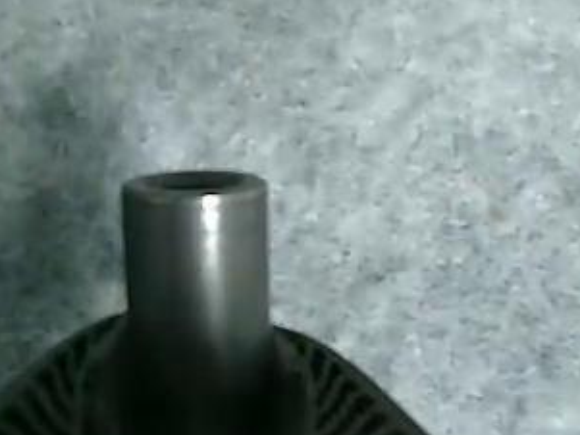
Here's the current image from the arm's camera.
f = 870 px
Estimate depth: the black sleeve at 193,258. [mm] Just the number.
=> 111
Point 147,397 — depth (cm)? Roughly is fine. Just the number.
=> 12
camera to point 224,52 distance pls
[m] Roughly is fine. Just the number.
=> 0.17
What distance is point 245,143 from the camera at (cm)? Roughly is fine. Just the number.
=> 17
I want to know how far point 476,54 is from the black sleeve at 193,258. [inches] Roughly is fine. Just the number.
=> 4
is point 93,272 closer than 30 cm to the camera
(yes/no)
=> yes
